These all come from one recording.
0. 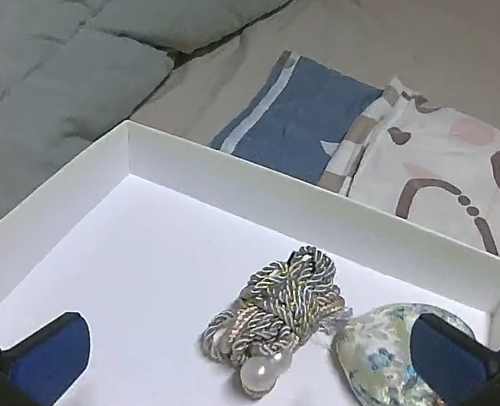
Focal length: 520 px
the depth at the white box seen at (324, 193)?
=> Approx. 13.2 inches.
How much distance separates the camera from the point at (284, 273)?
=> Approx. 11.6 inches.
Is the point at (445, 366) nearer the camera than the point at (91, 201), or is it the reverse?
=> The point at (445, 366).
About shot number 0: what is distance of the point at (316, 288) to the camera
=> Approx. 11.6 inches.
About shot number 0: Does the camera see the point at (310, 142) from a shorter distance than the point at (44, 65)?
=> Nope.
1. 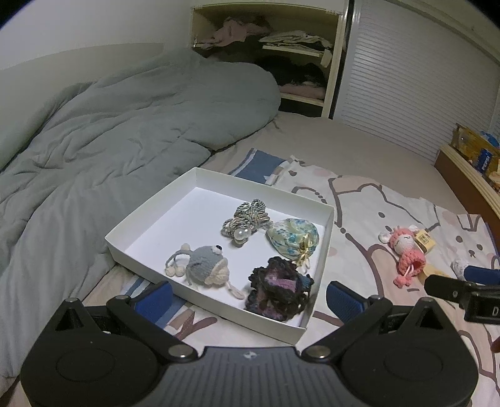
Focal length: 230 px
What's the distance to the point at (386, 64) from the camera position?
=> Approx. 30.3 inches.
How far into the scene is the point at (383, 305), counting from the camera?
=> Approx. 3.3 inches.
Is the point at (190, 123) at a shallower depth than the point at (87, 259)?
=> Nope.
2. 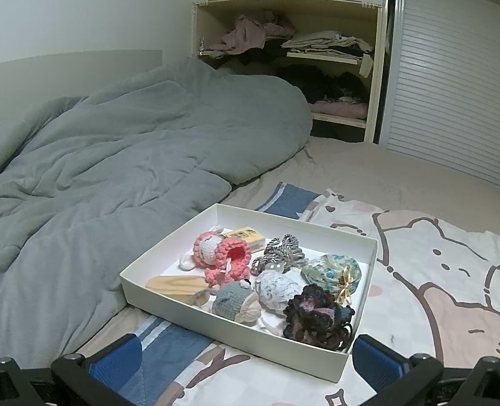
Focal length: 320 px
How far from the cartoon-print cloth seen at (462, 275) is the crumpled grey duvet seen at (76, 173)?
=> Approx. 29.7 inches.
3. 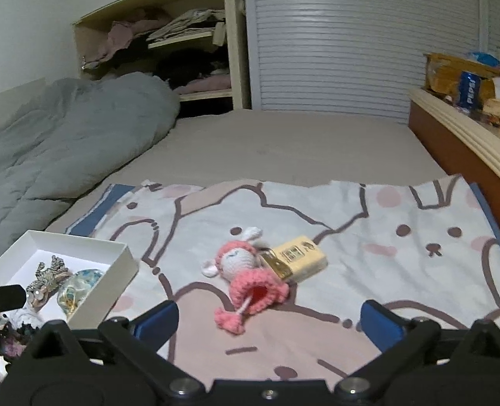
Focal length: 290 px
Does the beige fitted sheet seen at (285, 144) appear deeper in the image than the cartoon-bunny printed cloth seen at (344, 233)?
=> Yep.
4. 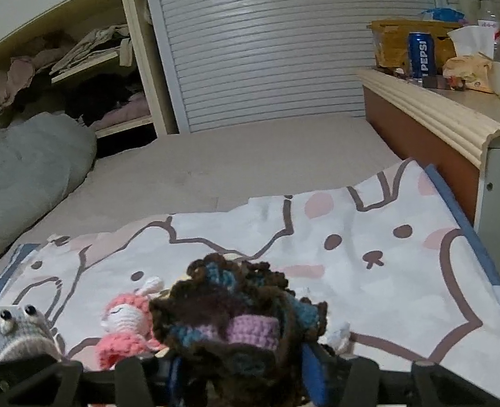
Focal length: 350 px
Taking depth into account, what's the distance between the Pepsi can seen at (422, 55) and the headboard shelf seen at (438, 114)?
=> Approx. 13.4 inches.
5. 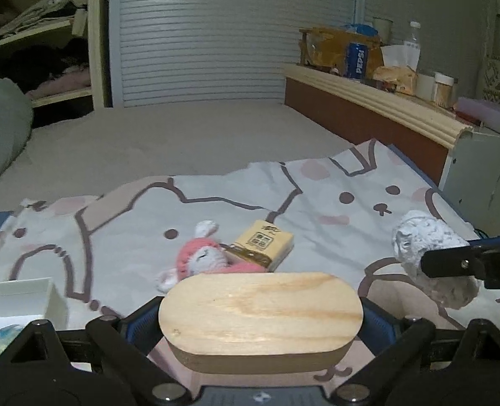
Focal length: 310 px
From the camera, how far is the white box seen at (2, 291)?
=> Approx. 9.5 inches.
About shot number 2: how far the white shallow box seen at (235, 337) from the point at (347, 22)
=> Approx. 58.1 inches.
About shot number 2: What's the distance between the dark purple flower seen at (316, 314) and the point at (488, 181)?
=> Approx. 46.8 inches.
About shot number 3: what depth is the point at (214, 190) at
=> Approx. 22.3 inches.
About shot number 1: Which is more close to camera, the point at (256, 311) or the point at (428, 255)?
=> The point at (256, 311).
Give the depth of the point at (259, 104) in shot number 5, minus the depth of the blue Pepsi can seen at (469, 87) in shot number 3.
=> 18.1 inches.
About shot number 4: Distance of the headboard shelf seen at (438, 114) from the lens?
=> Approx. 15.1 inches.
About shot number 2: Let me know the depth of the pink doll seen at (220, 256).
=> Approx. 17.0 inches.
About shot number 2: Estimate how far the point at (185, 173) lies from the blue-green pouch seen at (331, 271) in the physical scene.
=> Approx. 13.3 inches.
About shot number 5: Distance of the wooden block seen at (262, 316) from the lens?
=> Approx. 4.5 inches.
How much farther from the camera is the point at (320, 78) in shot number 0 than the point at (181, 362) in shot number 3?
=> 10.3 inches.
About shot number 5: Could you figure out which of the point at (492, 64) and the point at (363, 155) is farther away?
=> The point at (492, 64).
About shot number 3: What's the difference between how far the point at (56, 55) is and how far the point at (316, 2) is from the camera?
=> Approx. 6.0 inches.
